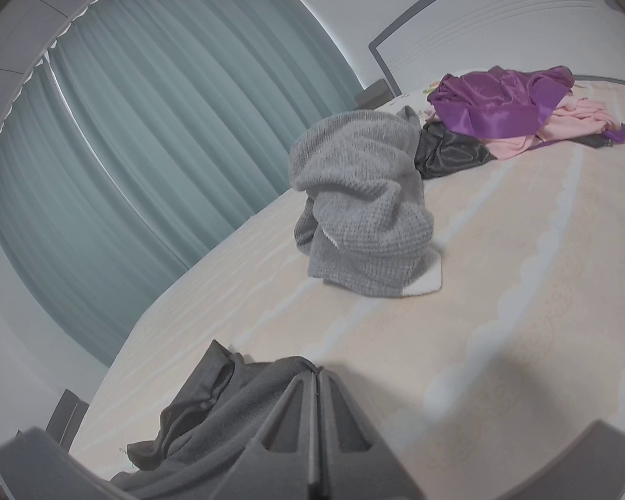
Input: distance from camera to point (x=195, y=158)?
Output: The depth is 108.7 cm.
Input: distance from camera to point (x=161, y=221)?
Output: The depth is 114.2 cm.
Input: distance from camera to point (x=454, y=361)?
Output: The depth is 7.8 cm.
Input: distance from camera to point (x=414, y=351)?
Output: The depth is 9.5 cm.
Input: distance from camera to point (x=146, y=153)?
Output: The depth is 98.2 cm.
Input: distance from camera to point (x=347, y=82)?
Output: The depth is 121.6 cm.
